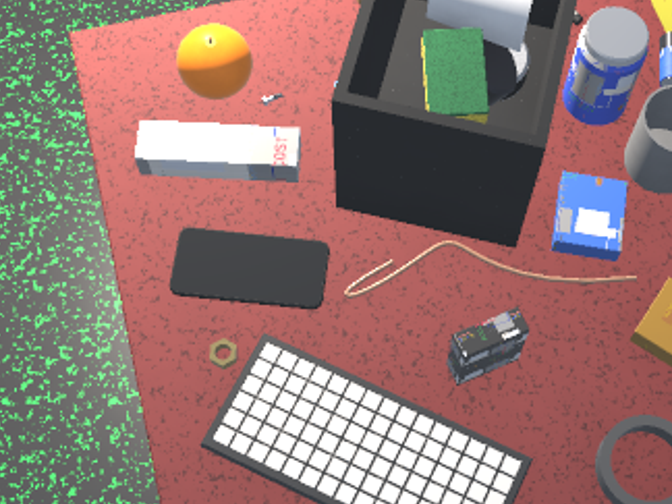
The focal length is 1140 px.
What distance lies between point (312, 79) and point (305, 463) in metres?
0.45

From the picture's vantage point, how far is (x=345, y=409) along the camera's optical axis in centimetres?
113.3

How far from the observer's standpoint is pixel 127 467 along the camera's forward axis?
1880 millimetres

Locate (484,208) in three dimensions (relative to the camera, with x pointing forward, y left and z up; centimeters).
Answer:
(115.5, -15.1, 4.4)

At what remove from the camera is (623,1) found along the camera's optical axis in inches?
53.11

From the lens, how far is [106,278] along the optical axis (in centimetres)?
201.7

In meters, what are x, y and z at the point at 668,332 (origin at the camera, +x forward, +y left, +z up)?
(1.146, -0.342, -0.083)

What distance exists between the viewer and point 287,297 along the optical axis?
1.19 m

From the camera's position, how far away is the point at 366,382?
114.7 centimetres

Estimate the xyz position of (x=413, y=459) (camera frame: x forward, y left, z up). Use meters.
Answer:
(1.111, -0.076, -0.203)

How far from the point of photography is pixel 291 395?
1.14 meters

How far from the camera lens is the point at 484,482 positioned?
1.10 meters

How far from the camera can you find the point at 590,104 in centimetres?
123.8
